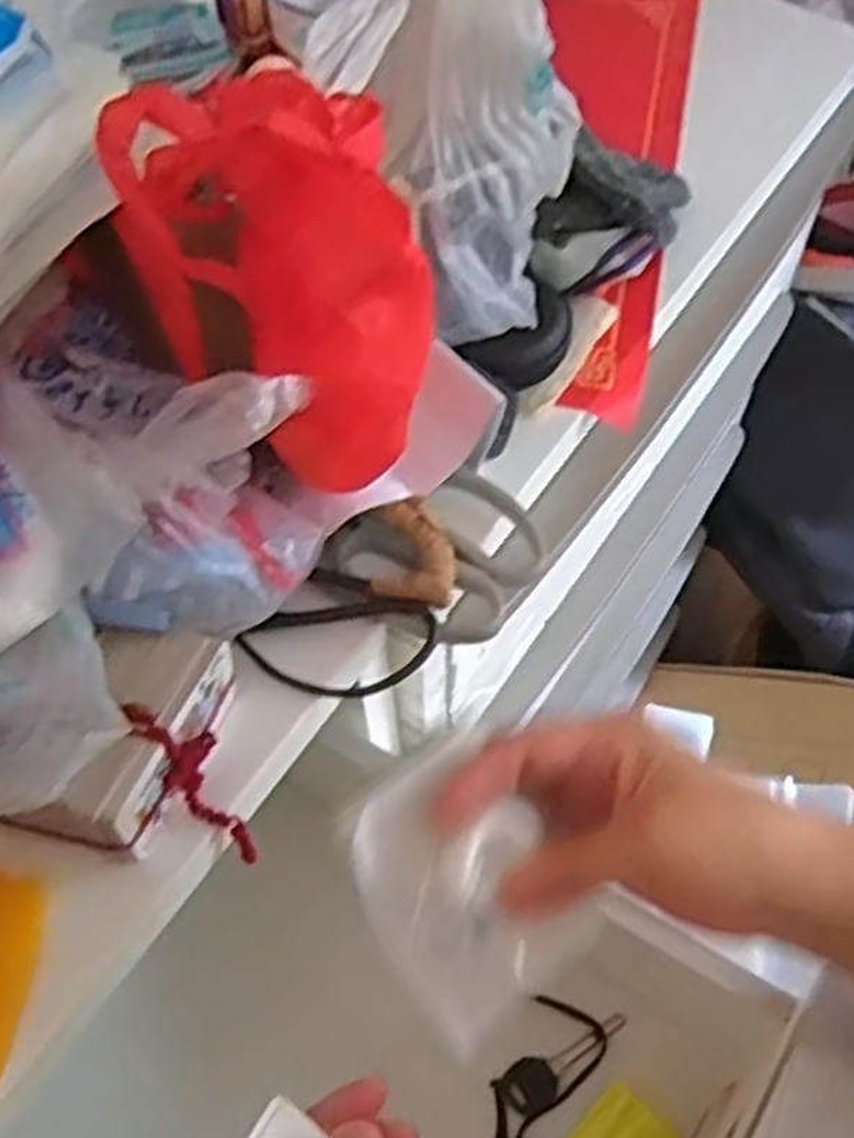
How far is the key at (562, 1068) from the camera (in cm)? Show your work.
Edge pixels: (510, 1111), (621, 1014)
Actual size ≈ 7.9 cm
Apparent size = √((621 − 510)² + (1111 − 1014)²) = 147 px
Focal length ≈ 1000 px
Distance from the camera = focal length × actual size / apparent size = 1000 × 7.9 / 147 = 53.7 cm
